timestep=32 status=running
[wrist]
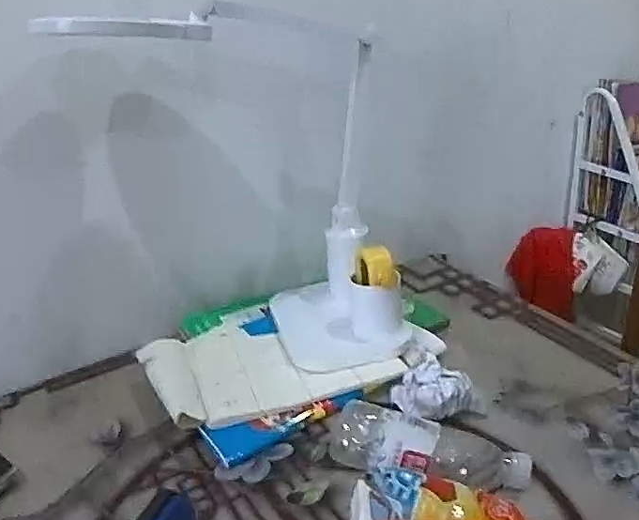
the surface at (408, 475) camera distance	0.316 meters
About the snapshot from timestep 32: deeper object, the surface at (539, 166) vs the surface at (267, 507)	the surface at (539, 166)
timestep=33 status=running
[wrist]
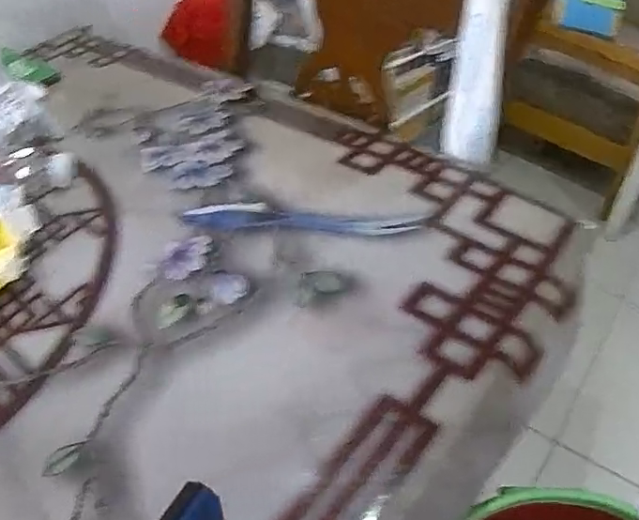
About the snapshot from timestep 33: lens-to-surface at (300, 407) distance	0.344 meters
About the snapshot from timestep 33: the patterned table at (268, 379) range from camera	0.361 meters
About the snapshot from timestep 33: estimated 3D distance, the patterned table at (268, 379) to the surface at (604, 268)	1.533 meters
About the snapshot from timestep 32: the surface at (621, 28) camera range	1.046 meters
